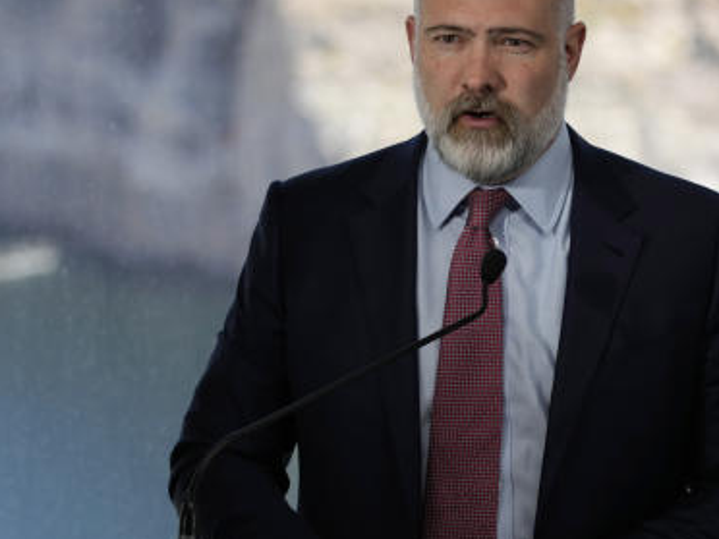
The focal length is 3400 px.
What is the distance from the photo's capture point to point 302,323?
4.06 meters

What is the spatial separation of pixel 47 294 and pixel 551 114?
77.1 inches

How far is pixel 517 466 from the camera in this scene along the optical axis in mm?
3993

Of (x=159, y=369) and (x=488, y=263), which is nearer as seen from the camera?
(x=488, y=263)

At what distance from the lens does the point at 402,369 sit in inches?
157

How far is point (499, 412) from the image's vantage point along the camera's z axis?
396 centimetres

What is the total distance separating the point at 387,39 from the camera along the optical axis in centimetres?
579

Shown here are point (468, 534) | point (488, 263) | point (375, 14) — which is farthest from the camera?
point (375, 14)

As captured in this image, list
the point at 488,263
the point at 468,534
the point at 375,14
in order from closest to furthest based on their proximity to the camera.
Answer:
the point at 488,263
the point at 468,534
the point at 375,14

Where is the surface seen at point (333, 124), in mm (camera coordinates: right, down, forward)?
(-45, -249, 5835)

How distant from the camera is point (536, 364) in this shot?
4.05m

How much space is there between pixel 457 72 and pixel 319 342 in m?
0.36

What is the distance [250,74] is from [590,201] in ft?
5.78

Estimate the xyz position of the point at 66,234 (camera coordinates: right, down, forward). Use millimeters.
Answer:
(-508, -60, 5909)

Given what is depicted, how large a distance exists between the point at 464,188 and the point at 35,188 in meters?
1.86

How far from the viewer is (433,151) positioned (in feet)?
13.9

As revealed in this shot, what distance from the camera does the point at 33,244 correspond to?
5.91 metres

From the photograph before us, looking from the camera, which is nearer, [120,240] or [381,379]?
[381,379]

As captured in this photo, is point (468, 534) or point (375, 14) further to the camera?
point (375, 14)

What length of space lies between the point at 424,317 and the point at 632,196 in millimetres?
311

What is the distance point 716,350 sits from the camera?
405 centimetres

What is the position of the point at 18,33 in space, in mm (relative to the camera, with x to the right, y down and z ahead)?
(-582, -402, 5813)

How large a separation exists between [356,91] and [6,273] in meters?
0.69
